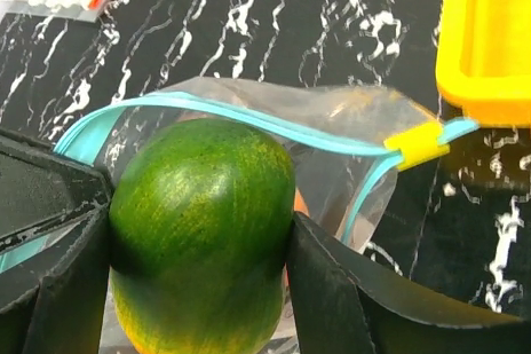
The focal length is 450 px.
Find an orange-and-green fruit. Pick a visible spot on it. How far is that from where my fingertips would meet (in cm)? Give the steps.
Where the fingertips would meet: at (198, 223), depth ~ 14.9 cm
Orange-and-green fruit: at (203, 205), depth ~ 11.8 cm
Ahead = object depth - fingertip depth = 11.8 - 14.9 = -3.1 cm
Right of the fingertips ~ 0.2 cm
Down from the fingertips ~ -0.9 cm
Total distance = sqrt(ahead**2 + right**2 + down**2) = sqrt((-3.1)**2 + 0.2**2 + (-0.9)**2) = 3.2 cm
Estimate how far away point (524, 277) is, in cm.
24.1
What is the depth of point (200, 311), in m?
0.126
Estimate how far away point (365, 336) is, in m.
0.076
